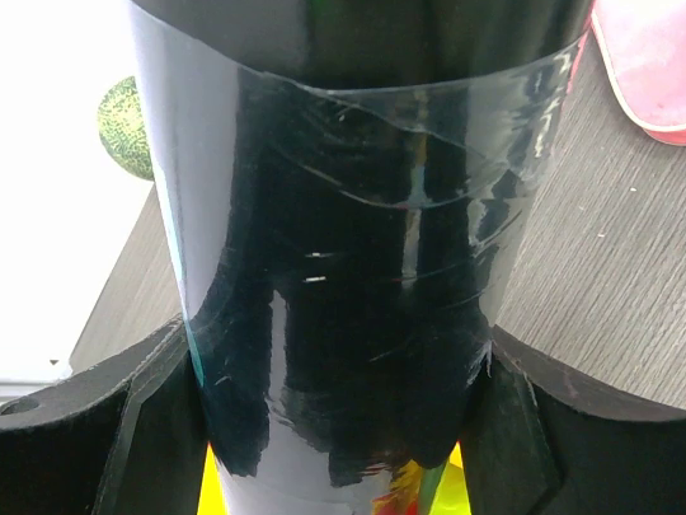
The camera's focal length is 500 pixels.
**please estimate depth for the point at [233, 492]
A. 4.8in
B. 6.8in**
A.

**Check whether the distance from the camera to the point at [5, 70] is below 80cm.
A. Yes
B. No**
A.

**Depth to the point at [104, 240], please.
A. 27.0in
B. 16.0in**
A.

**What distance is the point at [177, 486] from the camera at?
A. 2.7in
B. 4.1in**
B.

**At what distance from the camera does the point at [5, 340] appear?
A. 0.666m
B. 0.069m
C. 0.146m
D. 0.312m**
A.

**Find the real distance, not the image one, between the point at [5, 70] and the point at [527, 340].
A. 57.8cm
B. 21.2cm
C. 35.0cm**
A.

